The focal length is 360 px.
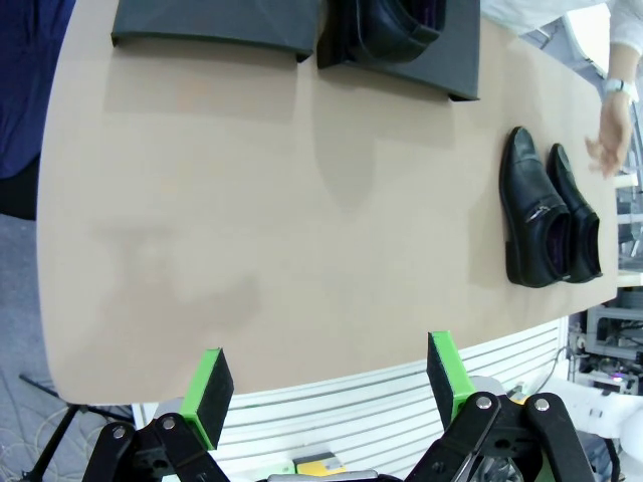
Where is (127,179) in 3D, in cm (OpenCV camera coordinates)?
(-20.4, -7.1, 33.3)

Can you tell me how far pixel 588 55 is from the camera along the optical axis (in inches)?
29.27

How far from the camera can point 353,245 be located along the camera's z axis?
0.435m

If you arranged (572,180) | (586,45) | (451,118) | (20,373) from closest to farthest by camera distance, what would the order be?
(451,118), (572,180), (586,45), (20,373)

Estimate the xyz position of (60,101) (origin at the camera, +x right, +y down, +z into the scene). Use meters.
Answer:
(-0.286, -0.158, 0.298)

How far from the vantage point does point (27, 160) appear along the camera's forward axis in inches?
24.54

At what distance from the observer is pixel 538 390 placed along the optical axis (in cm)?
78.5

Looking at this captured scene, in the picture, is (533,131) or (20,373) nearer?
(533,131)

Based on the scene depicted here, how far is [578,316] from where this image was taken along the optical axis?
2.116 m

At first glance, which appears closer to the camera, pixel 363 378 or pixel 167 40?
pixel 167 40

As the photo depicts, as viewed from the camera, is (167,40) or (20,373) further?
(20,373)

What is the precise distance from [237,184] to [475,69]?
1.180 feet

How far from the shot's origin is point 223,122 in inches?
14.72

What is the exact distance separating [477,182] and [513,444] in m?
0.501

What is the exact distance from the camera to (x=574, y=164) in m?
0.660

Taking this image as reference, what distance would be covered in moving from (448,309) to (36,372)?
1.380 metres

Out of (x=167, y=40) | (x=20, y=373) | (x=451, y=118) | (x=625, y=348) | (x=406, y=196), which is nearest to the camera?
(x=167, y=40)

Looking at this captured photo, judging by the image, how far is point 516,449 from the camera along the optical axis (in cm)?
8.5

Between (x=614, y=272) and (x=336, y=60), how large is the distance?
2.963 feet

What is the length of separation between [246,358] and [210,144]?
0.238m

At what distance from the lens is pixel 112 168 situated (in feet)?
1.071

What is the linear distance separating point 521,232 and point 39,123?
1.012m

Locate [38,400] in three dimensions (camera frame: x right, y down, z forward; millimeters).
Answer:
(-1075, 575, 973)
